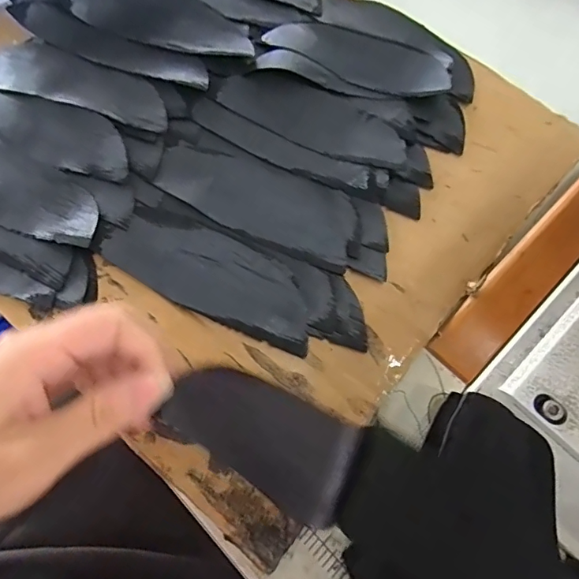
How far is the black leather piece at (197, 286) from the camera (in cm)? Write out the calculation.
Opposite edges: (100, 245), (308, 338)
Physical size ≈ 13.1 cm
Size in the image = √((308 - 100)² + (338 - 245)²) = 228 px
Focal length ≈ 470 px
Distance from the camera = focal length × physical size / size in the image = 470 × 13.1 / 228 = 27.0 cm
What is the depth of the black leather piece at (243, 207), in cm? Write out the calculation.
Opposite edges: (161, 161), (354, 238)
Physical size ≈ 12.9 cm
Size in the image = √((354 - 161)² + (238 - 161)²) = 208 px
Distance from the camera = focal length × physical size / size in the image = 470 × 12.9 / 208 = 29.1 cm
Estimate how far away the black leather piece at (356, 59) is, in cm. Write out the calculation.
Opposite edges: (261, 37), (451, 81)
Physical size ≈ 14.1 cm
Size in the image = √((451 - 261)² + (81 - 37)²) = 195 px
Distance from the camera = focal length × physical size / size in the image = 470 × 14.1 / 195 = 34.0 cm
